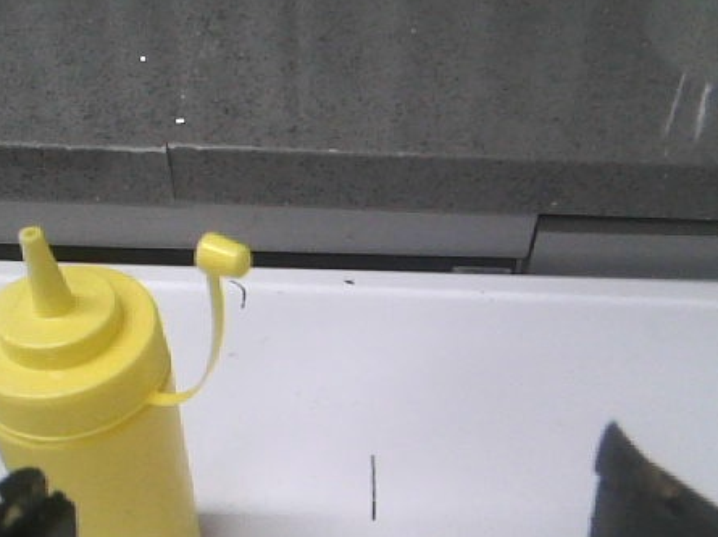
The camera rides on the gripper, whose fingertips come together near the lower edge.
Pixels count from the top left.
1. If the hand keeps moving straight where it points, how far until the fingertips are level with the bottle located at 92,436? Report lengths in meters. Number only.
0.119
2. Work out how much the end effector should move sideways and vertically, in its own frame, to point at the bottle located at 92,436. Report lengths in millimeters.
72 left; 55 down
